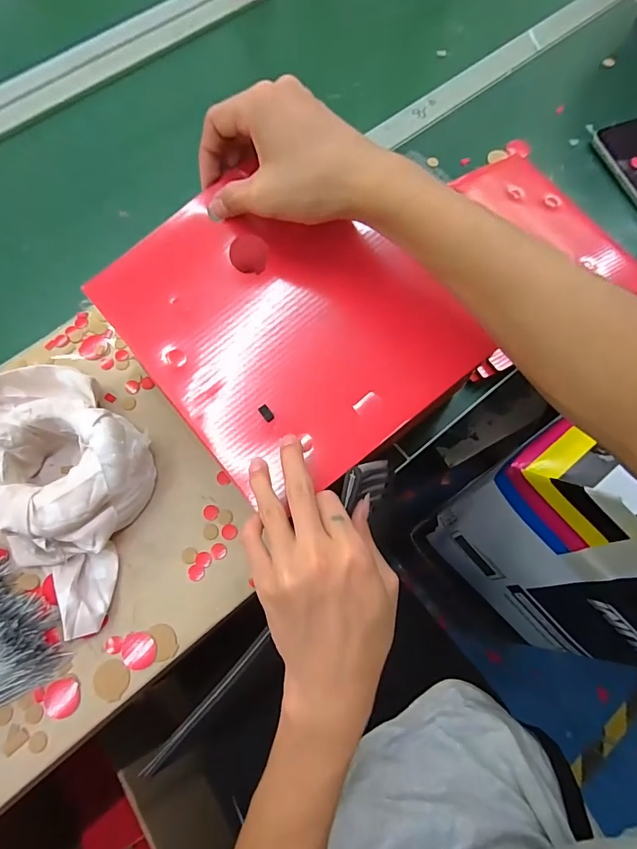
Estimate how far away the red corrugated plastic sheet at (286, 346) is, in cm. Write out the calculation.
Endpoints: (194, 197), (389, 441)
Actual span ≈ 24.4 cm
Apparent span = √((389 - 194)² + (441 - 197)²) = 312 px
Focal length ≈ 420 px
Distance = focal length · actual span / apparent span = 420 · 24.4 / 312 = 32.8 cm
